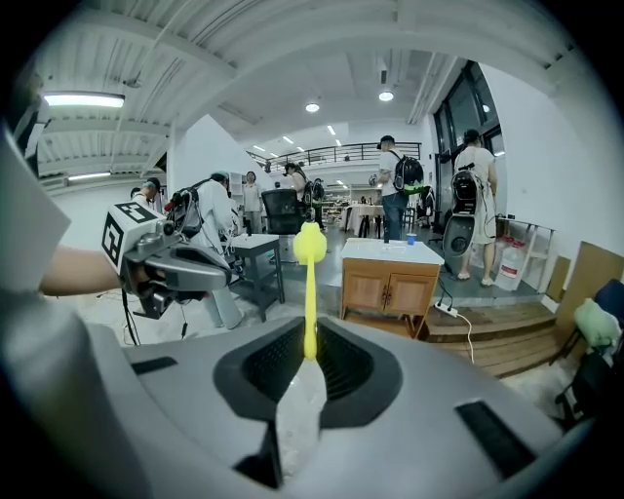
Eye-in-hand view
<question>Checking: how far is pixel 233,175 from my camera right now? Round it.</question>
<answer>372 cm</answer>
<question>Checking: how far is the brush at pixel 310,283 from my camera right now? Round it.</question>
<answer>13 cm</answer>
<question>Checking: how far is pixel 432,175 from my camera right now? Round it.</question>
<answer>407 cm</answer>
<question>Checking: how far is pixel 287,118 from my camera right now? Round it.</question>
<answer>472 cm</answer>
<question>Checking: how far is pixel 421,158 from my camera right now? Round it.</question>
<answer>478 cm</answer>
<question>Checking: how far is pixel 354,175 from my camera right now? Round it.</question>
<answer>574 cm</answer>
